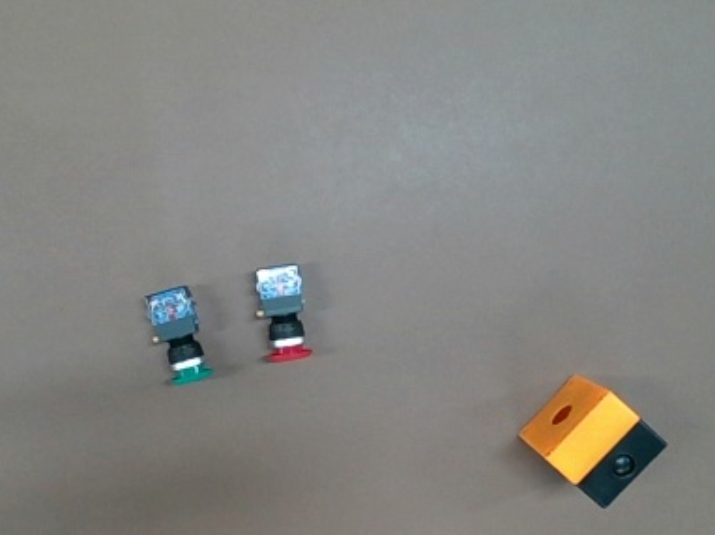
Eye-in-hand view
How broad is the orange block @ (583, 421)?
Roughly 7 cm.
